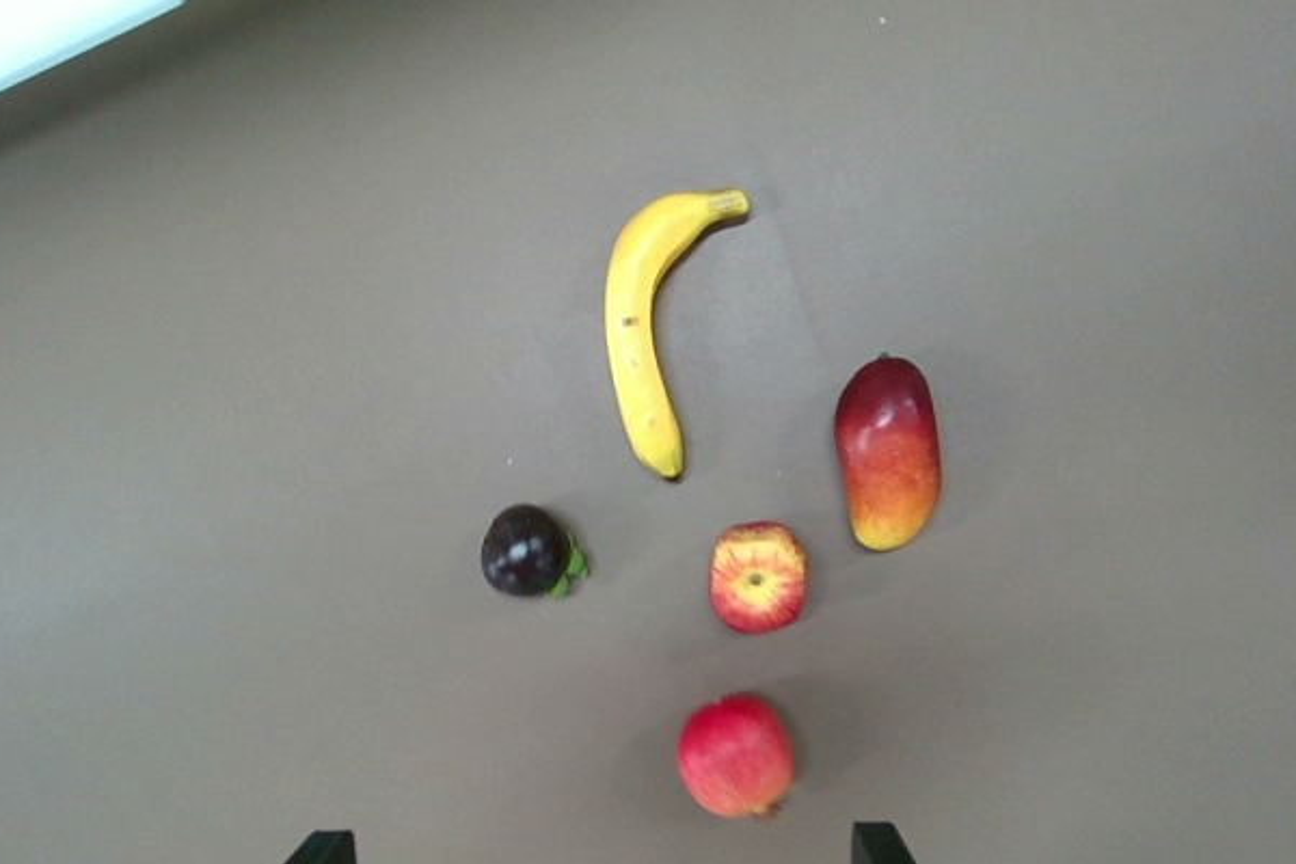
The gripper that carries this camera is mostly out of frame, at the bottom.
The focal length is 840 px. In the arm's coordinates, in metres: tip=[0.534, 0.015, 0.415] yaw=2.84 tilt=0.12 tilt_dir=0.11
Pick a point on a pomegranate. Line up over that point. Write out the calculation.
Pomegranate: at (735, 765)
Going straight down, the gripper lands at: (714, 543)
Offset right in the image ≈ 0.012 m
Offset up in the image ≈ -0.142 m
Image right, in the arm's axes = (cos(yaw), sin(yaw)) = (cos(2.84), sin(2.84)) = (-0.955, 0.297)
Image up, in the arm's axes = (-sin(yaw), cos(yaw)) = (-0.297, -0.955)
Move = offset right × image right + offset up × image up = 0.012 × (-0.955, 0.297) + (-0.142) × (-0.297, -0.955) = (0.031, 0.139) m
Target = tip + move = (0.534, 0.015) + (0.031, 0.139) = (0.565, 0.154) m
Length of the move = √(0.031² + 0.139²) = 0.142 m
Lined up already (within 0.02 m)? 0.142 ≥ 0.02, so no
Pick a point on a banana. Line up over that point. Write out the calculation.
Banana: at (668, 225)
Going straight down, the gripper lands at: (714, 543)
Offset right in the image ≈ -0.027 m
Offset up in the image ≈ 0.201 m
Image right, in the arm's axes = (cos(yaw), sin(yaw)) = (cos(2.84), sin(2.84)) = (-0.955, 0.297)
Image up, in the arm's axes = (-sin(yaw), cos(yaw)) = (-0.297, -0.955)
Move = offset right × image right + offset up × image up = -0.027 × (-0.955, 0.297) + 0.201 × (-0.297, -0.955) = (-0.034, -0.200) m
Target = tip + move = (0.534, 0.015) + (-0.034, -0.200) = (0.500, -0.185) m
Length of the move = √((-0.034)² + (-0.200)²) = 0.203 m
Lined up already (within 0.02 m)? 0.203 ≥ 0.02, so no
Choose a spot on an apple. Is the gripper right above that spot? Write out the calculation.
Apple: at (759, 556)
Going straight down, the gripper lands at: (714, 543)
Offset right in the image ≈ 0.028 m
Offset up in the image ≈ -0.006 m
Image right, in the arm's axes = (cos(yaw), sin(yaw)) = (cos(2.84), sin(2.84)) = (-0.955, 0.297)
Image up, in the arm's axes = (-sin(yaw), cos(yaw)) = (-0.297, -0.955)
Move = offset right × image right + offset up × image up = 0.028 × (-0.955, 0.297) + (-0.006) × (-0.297, -0.955) = (-0.025, 0.014) m
Target = tip + move = (0.534, 0.015) + (-0.025, 0.014) = (0.509, 0.029) m
Length of the move = √((-0.025)² + 0.014²) = 0.029 m
Lined up (within 0.02 m)? 0.029 ≥ 0.02, so no
